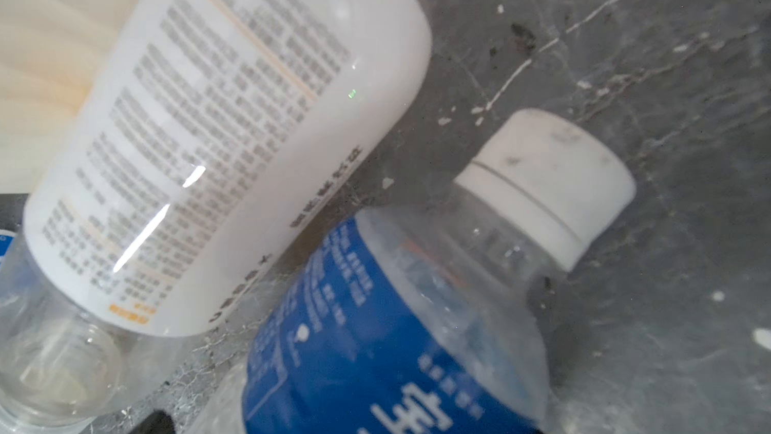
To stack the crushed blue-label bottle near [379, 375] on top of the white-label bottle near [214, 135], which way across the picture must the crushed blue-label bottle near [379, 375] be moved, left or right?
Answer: Left
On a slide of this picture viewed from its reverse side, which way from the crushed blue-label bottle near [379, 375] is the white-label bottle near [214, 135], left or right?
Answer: Right
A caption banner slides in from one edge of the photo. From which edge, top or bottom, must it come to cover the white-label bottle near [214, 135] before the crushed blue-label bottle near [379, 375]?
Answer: Top
